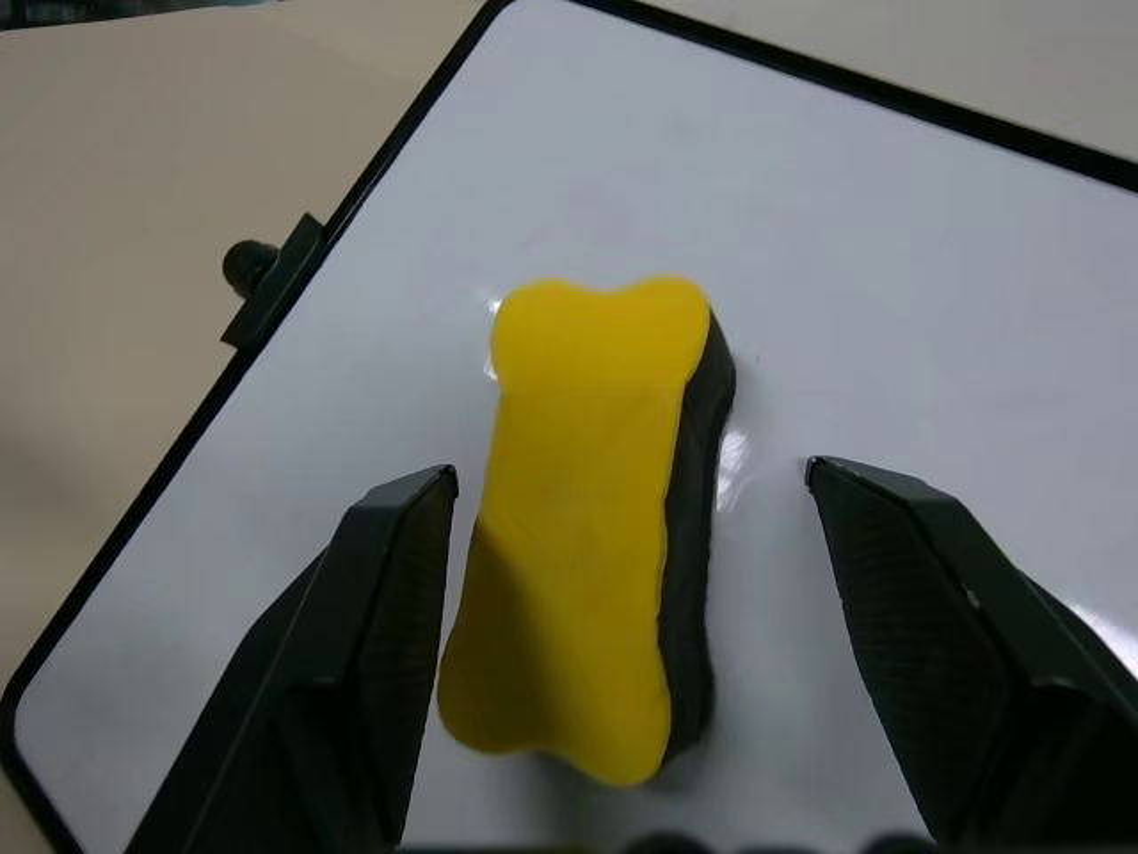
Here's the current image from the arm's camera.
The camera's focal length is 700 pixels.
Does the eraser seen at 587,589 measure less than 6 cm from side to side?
yes

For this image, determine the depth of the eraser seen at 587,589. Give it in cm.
around 9.6 cm

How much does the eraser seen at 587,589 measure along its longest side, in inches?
around 2.7 in

